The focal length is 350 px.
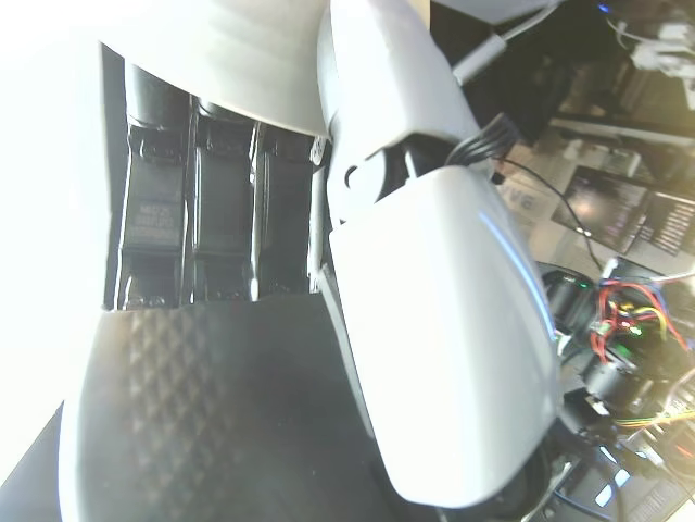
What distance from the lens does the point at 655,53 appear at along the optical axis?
79.2cm

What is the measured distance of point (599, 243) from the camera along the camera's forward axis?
73.60 inches

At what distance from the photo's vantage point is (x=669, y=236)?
4.663 ft

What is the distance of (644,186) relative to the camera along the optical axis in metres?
1.618

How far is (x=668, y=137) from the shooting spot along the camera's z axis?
4.049ft
